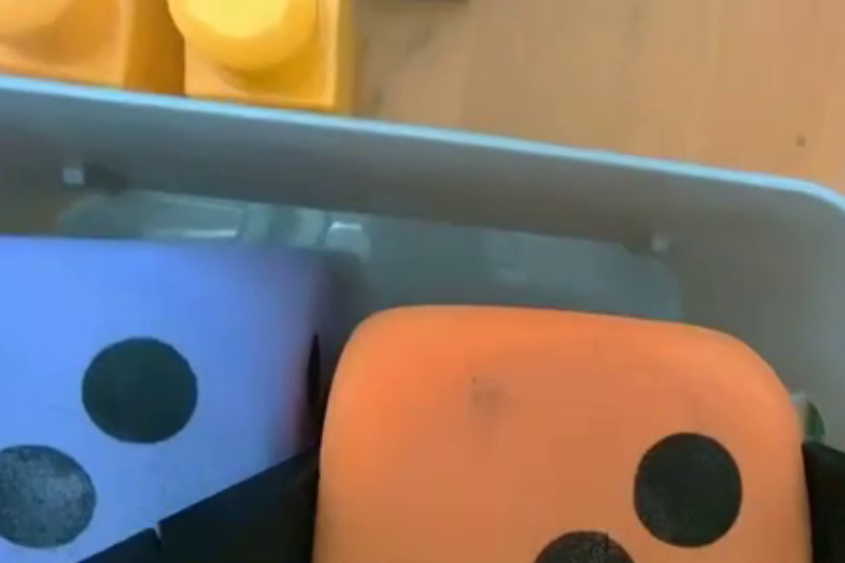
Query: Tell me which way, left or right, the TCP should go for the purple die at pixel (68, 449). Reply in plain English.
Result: The answer is left.
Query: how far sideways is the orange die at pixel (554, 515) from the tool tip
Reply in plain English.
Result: 0.1 in to the left, approximately.
